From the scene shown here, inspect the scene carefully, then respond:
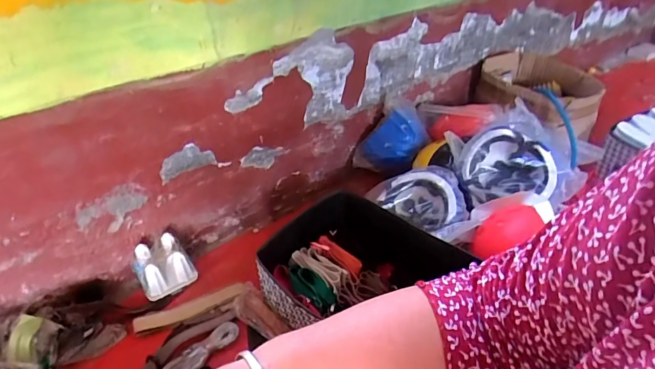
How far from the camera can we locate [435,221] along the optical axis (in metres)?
1.09

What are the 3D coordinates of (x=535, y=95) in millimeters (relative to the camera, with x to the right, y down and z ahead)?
(646, -278, 1320)

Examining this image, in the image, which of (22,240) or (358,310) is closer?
(358,310)

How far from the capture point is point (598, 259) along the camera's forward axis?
0.24m

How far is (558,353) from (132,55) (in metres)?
0.85

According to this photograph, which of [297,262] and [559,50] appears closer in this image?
[297,262]

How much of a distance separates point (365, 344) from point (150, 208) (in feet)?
2.74

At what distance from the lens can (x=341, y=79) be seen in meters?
1.18

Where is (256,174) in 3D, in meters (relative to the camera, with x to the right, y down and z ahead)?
(-0.196, -0.028, 1.170)

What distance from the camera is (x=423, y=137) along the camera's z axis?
1294 mm

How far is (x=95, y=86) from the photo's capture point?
83.3 centimetres

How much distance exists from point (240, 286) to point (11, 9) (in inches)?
27.57

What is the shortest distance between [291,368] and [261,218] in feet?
3.20

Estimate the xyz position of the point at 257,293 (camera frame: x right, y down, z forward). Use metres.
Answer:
(-0.163, 0.252, 0.980)

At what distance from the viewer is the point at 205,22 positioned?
35.31 inches

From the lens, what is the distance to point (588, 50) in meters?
2.05

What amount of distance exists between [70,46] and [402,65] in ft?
2.86

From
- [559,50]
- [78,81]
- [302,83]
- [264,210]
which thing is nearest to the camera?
[78,81]

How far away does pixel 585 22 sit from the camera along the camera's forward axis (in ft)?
6.08

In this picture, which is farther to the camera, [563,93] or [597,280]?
[563,93]

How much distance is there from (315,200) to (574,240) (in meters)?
1.10

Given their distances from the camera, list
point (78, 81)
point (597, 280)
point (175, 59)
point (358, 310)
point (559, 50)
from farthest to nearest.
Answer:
point (559, 50) → point (175, 59) → point (78, 81) → point (358, 310) → point (597, 280)

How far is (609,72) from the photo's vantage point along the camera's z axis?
7.255 feet
